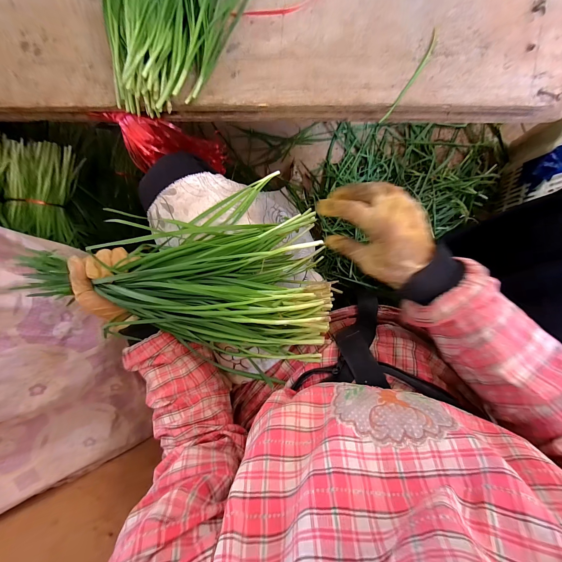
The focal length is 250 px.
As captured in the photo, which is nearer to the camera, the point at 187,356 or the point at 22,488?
the point at 187,356

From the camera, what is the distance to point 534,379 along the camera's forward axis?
0.742 ft

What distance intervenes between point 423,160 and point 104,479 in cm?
102.5

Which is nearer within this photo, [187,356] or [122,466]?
[187,356]

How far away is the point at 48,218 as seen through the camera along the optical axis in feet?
1.60

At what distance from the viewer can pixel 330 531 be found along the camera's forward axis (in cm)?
15.9

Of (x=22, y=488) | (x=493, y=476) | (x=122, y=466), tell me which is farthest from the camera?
(x=122, y=466)

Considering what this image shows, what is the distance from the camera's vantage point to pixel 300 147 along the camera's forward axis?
0.69m

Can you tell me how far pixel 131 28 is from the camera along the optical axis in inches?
11.22

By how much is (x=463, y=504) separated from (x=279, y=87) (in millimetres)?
431

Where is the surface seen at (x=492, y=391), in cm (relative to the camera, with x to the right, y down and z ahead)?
(21.8, 11.4, 26.0)

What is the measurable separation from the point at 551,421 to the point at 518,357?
58 mm

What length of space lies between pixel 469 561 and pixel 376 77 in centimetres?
41.2

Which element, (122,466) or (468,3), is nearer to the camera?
(468,3)

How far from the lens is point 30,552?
396mm

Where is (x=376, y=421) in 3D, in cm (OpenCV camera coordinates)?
(8.2, 12.2, 21.8)

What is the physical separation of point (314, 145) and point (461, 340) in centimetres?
61.0

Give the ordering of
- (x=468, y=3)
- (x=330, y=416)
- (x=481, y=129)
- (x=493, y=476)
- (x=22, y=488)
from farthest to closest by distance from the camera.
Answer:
1. (x=481, y=129)
2. (x=22, y=488)
3. (x=468, y=3)
4. (x=330, y=416)
5. (x=493, y=476)

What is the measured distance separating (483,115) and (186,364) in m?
0.48

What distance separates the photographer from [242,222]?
34.8cm

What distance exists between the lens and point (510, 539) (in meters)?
0.14

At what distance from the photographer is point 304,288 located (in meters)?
0.29

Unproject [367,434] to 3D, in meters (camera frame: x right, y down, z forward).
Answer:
(0.073, 0.130, 0.213)
